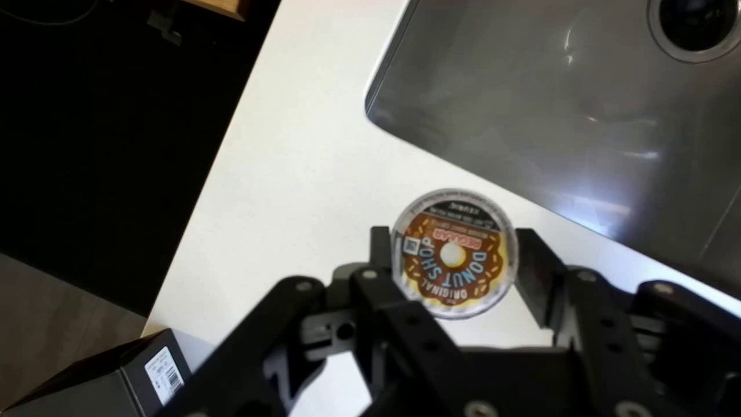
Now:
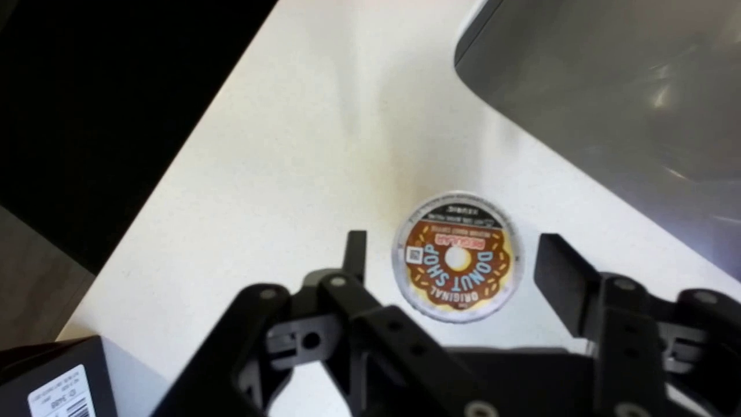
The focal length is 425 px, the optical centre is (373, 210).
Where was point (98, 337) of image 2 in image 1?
[169, 329]
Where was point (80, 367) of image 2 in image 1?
[165, 348]
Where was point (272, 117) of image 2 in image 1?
[257, 165]
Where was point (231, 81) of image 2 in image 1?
[225, 146]
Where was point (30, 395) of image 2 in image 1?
[145, 366]
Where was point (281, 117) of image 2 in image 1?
[262, 164]
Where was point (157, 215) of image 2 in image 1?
[192, 242]
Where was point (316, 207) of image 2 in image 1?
[297, 218]
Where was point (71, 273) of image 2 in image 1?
[83, 302]
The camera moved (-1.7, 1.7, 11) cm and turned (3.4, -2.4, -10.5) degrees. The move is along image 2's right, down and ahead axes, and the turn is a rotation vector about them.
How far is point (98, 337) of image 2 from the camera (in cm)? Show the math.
Same point in image 1: (169, 329)
Lens distortion: small
With the camera's turn undone = (169, 329) rotated by (-3.4, 2.4, 10.5) degrees = (167, 316)
Disparity in x = 167 − 98 = 69 px
Pixels from centre = 167 − 373 = -206 px
Depth = (focal length × move right − pixels from centre × move ahead) / disparity = (425 × (-1.7) − (-206) × 11) / 69 = (-722.5 − (-2266)) / 69 = 1543.5 / 69 = 22.4 cm
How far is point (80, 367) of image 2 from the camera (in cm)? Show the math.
Same point in image 1: (165, 348)
Lens distortion: small
With the camera's turn undone = (165, 348) rotated by (-3.4, 2.4, 10.5) degrees = (159, 334)
Disparity in x = 159 − 80 = 79 px
Pixels from centre = 159 − 373 = -214 px
Depth = (focal length × move right − pixels from centre × move ahead) / disparity = (425 × (-1.7) − (-214) × 11) / 79 = (-722.5 − (-2354)) / 79 = 1631.5 / 79 = 20.7 cm
